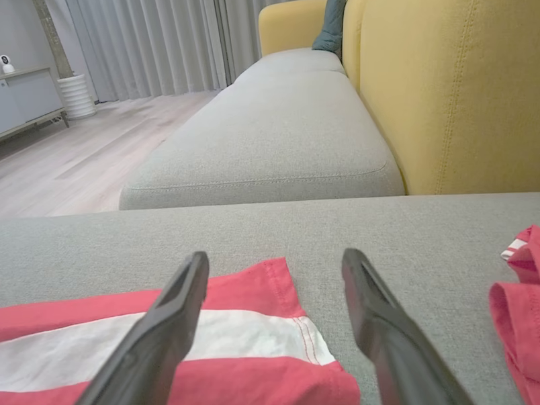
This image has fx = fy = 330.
Tell me how far into the scene the spot at (x=318, y=162) sits, measured from the camera.
About 611 mm
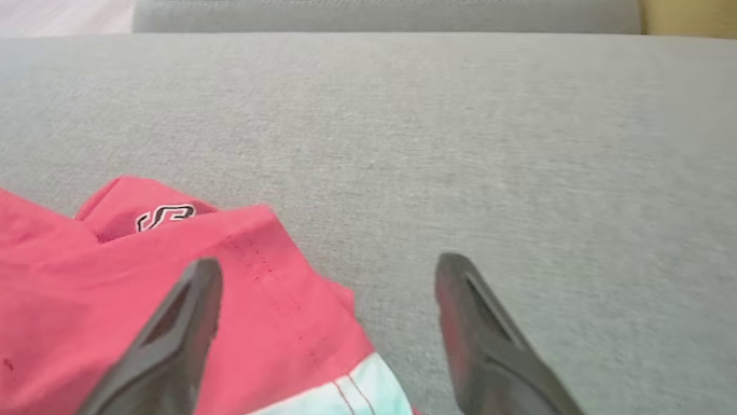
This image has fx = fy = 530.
Tell me how far into the scene the spot at (x=547, y=233) sits, measured from the camera.
About 222 mm
